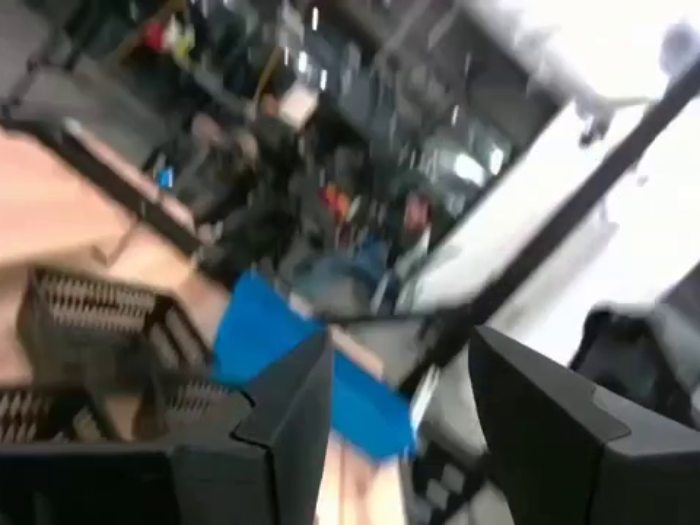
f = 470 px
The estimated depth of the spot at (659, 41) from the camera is 2.85 meters.
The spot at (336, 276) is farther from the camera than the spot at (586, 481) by 3.38 meters.
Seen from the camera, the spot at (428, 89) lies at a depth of 4.06 meters.
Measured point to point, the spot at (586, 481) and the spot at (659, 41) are 3.63 meters apart.
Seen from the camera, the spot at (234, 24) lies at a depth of 4.11 meters.
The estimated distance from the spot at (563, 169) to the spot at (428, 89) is 1.33 meters.
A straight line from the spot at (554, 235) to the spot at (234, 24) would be 4.14 meters long.
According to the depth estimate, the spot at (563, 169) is 3.91 meters from the camera.
